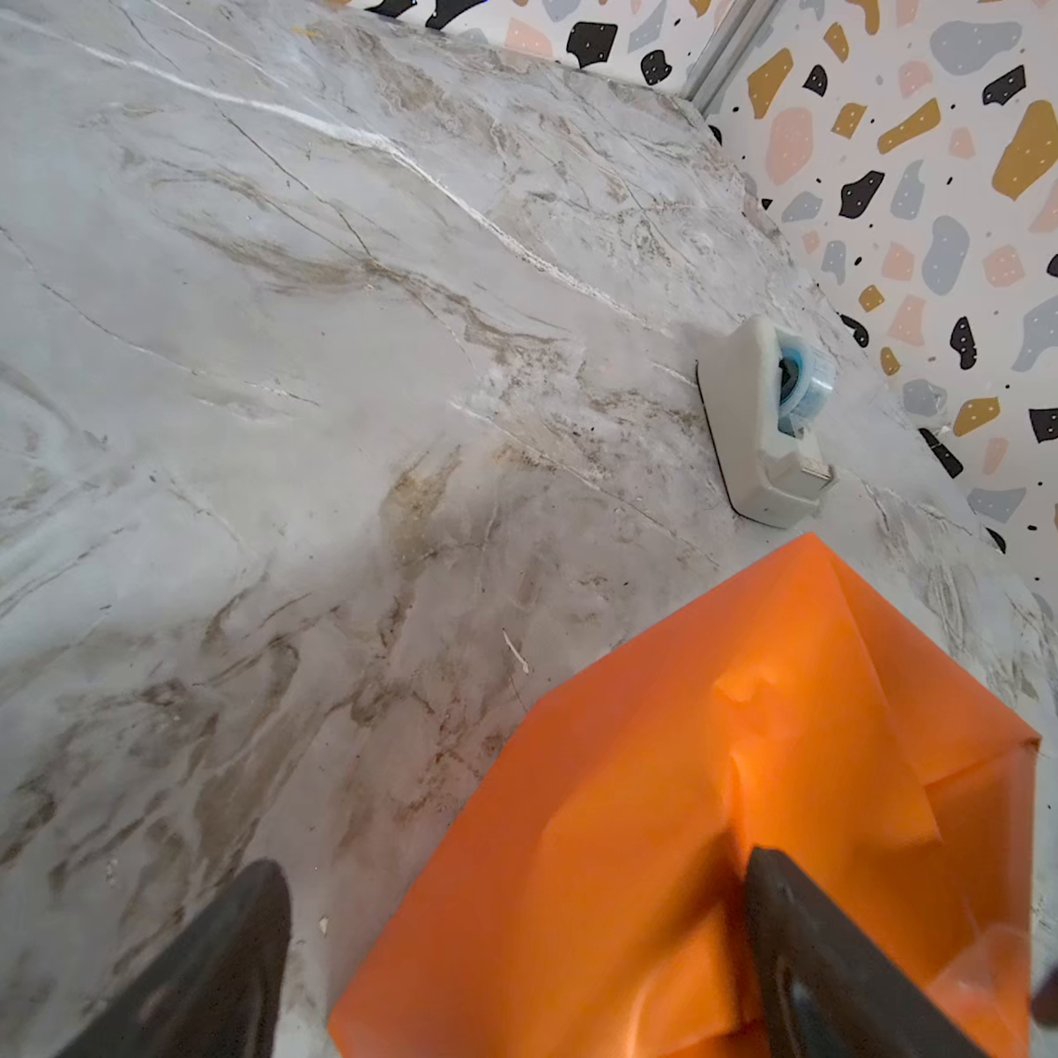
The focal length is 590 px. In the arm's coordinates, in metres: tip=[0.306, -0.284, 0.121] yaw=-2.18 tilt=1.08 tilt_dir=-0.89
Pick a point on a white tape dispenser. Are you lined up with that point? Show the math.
White tape dispenser: pixel (771, 421)
Going straight down, the gripper lands at: (520, 886)
Gap right in the picture ≈ 0.203 m
Gap up in the picture ≈ 0.232 m
Picture right, in the arm's axes = (cos(yaw), sin(yaw)) = (cos(-2.18), sin(-2.18)) = (-0.572, -0.820)
Picture up, in the arm's axes = (-sin(yaw), cos(yaw)) = (0.820, -0.572)
Move = gap right × picture right + gap up × picture up = 0.203 × (-0.572, -0.820) + 0.232 × (0.820, -0.572) = (0.074, -0.299) m
Goal = tip + move = (0.306, -0.284) + (0.074, -0.299) = (0.380, -0.583) m
Length of the move = √(0.074² + (-0.299)²) = 0.308 m
Lined up (within 0.02 m)? 0.308 ≥ 0.02, so no
